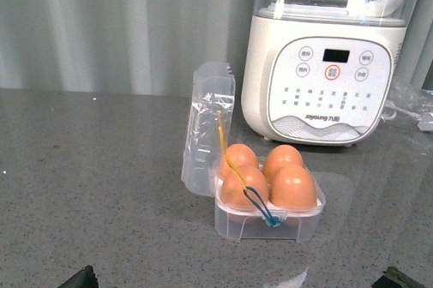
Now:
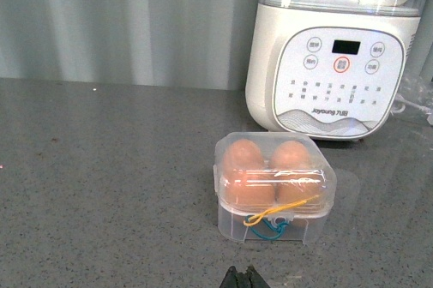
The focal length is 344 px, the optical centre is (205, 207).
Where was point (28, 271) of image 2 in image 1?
[32, 269]
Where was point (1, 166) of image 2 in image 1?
[4, 172]
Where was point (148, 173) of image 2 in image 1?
[147, 177]
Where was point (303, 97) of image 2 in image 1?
[296, 103]
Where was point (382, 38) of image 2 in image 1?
[370, 47]
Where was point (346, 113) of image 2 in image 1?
[338, 119]
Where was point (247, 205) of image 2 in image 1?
[242, 205]
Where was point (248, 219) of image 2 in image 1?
[243, 219]
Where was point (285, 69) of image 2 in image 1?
[279, 77]
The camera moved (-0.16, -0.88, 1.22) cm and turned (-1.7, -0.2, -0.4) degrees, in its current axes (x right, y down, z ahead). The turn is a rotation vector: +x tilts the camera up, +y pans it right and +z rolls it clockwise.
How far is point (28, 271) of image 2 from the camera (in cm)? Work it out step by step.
Match in image 1: (32, 269)
Lens distortion: small
With the camera's turn undone = (32, 269) rotated by (1.7, 0.2, 0.4) degrees = (34, 257)
Shift in y = 257 - 271 = -14 px
Pixels from centre = 257 - 207 = 50 px
Depth = (focal length * move down - pixels from centre * move ahead) / shift = (344 * (-0.88) - 50 * 1.22) / (-14) = (-302.72 - 61) / (-14) = -363.72 / (-14) = 26.0 cm
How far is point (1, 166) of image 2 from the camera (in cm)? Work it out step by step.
Match in image 1: (4, 172)
Lens distortion: small
With the camera's turn undone = (4, 172) rotated by (1.7, 0.2, 0.4) degrees = (5, 160)
Shift in y = 160 - 166 = -6 px, too small to triangulate
Depth by eye ~ 39.9 cm
